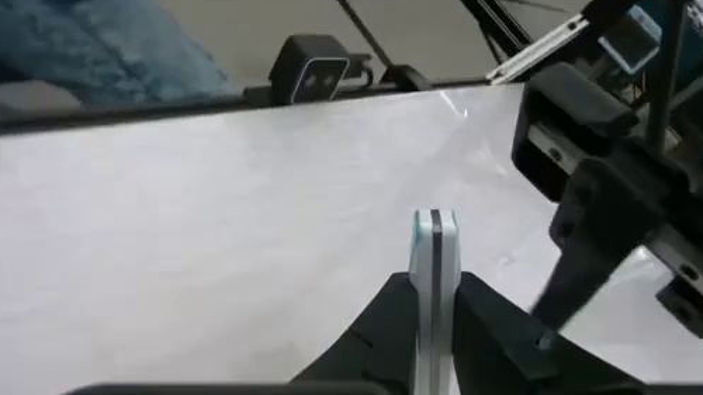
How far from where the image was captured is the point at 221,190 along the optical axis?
0.279m

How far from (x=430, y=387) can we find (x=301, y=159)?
0.792 feet

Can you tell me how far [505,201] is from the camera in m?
0.420

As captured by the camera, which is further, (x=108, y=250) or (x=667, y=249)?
(x=108, y=250)

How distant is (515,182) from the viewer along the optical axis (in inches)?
17.68

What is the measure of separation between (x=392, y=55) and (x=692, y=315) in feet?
7.249

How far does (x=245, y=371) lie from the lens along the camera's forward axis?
0.222 m

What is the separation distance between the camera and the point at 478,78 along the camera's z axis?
566mm

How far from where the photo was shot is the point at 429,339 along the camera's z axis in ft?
0.321

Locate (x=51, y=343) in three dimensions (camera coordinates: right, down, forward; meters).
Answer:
(-0.123, 0.061, 0.194)

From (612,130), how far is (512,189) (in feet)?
1.000

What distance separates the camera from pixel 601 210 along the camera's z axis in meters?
0.139

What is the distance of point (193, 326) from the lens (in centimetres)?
22.4

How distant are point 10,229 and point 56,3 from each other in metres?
0.486

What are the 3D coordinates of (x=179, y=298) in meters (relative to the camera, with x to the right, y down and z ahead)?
(-0.084, 0.050, 0.229)

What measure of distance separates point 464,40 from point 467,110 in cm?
253.1

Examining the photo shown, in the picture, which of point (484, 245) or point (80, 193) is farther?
point (484, 245)

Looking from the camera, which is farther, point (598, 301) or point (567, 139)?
point (598, 301)

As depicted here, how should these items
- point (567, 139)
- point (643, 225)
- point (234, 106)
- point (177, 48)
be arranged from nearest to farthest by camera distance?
point (643, 225)
point (567, 139)
point (234, 106)
point (177, 48)

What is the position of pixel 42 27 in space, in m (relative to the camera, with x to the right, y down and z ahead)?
(-0.371, -0.205, 0.582)

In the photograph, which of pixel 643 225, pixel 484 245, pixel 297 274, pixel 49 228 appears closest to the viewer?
pixel 643 225

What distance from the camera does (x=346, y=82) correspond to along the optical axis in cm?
38.3

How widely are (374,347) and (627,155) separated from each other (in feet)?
0.388
